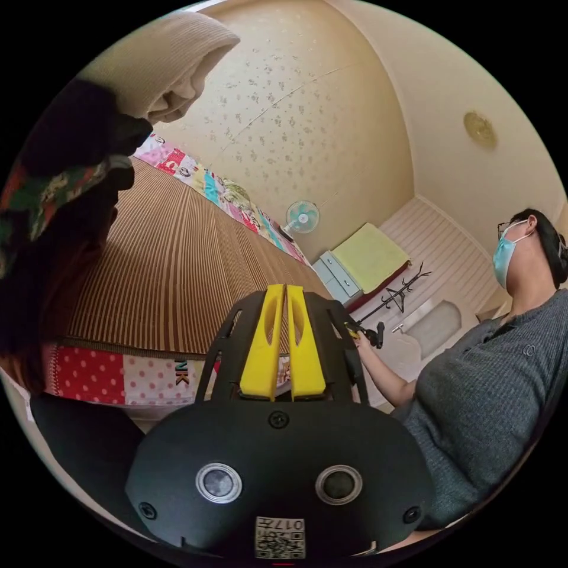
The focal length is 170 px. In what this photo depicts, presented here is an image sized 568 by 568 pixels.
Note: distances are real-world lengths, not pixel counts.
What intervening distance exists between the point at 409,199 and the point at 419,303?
90.17 inches

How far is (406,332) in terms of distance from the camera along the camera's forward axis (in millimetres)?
2611

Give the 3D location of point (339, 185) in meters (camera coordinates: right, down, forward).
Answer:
(0.780, -1.548, 2.120)

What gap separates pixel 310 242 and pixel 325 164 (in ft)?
4.331

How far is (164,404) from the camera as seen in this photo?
0.215 m

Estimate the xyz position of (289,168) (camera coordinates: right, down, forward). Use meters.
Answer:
(0.037, -1.463, 1.710)

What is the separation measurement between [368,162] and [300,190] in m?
1.227

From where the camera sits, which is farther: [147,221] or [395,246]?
[395,246]

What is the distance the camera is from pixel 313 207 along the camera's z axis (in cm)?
186.1

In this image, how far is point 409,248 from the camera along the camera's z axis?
2749mm

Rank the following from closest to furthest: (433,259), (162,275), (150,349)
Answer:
(150,349) < (162,275) < (433,259)

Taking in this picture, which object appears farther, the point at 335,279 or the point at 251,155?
the point at 335,279

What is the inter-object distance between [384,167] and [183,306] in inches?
128.67

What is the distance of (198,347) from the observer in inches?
12.66

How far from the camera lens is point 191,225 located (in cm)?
59.3

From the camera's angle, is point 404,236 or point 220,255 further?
point 404,236

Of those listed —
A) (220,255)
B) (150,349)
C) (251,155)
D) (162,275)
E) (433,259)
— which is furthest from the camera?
(433,259)

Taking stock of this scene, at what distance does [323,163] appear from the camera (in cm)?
177.9

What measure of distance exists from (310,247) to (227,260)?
243.7 cm

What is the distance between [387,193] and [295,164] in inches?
79.25

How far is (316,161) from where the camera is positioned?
1732mm

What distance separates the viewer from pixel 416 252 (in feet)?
8.748

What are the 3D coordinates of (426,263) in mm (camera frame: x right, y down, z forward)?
(2722, -517, 2534)
